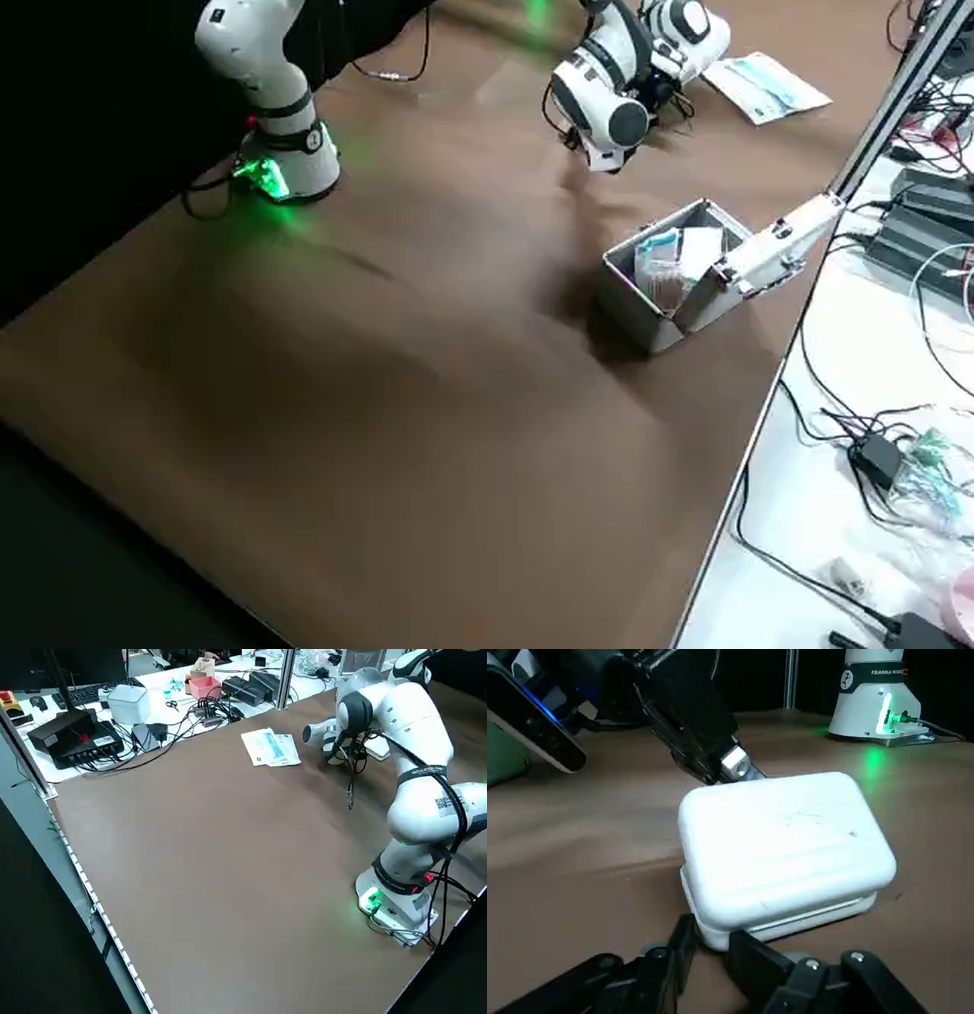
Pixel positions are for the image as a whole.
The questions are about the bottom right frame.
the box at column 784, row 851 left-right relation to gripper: right
